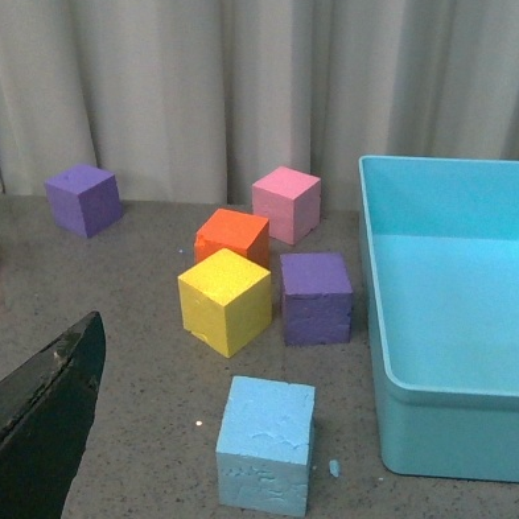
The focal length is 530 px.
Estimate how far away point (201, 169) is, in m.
0.687
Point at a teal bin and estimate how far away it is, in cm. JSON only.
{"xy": [476, 247], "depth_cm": 61.6}
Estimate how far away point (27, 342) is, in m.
0.486
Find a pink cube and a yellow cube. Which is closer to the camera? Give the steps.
Pink cube: pixel (285, 196), depth ~ 60.0 cm
Yellow cube: pixel (223, 293), depth ~ 44.7 cm
Compare the depths: 44.7 < 60.0
Closer: yellow cube
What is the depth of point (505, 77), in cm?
60.1
